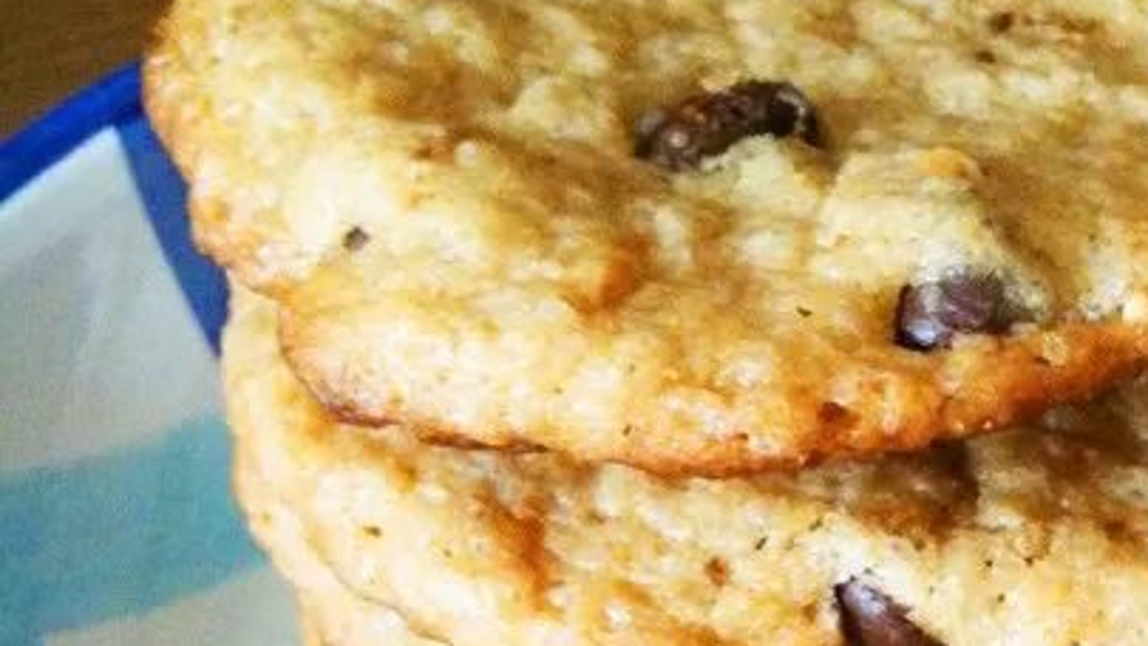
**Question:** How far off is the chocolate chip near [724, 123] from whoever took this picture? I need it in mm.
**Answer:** Depth: 201 mm.

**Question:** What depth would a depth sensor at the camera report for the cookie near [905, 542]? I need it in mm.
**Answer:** Looks like 197 mm.

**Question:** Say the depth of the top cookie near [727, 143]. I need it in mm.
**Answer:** I'd say 201 mm.

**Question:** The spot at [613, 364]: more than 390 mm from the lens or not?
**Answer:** no

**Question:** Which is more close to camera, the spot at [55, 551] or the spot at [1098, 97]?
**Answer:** Pretty sure it's the spot at [1098, 97].

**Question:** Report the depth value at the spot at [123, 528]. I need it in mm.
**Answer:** 253 mm or so.

